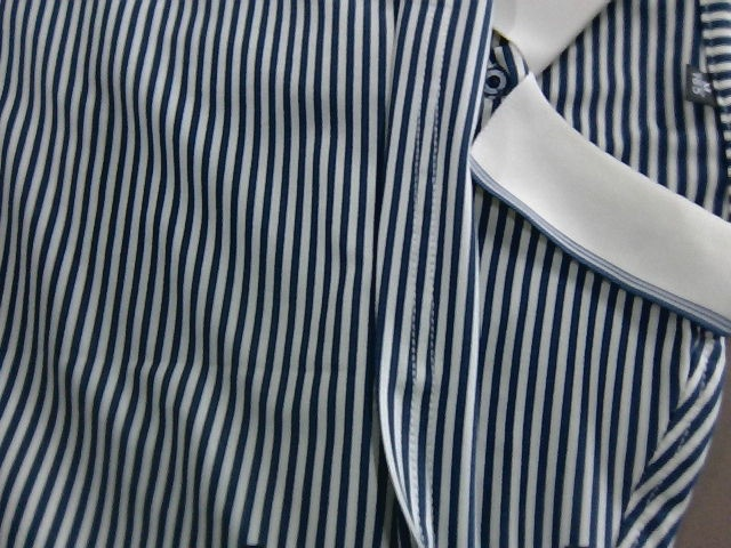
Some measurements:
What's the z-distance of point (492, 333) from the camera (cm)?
18.9
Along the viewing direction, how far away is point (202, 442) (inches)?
7.2
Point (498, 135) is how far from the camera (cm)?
19.7
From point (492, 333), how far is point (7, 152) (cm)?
20.2
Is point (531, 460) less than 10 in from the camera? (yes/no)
yes
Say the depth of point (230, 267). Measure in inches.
7.9
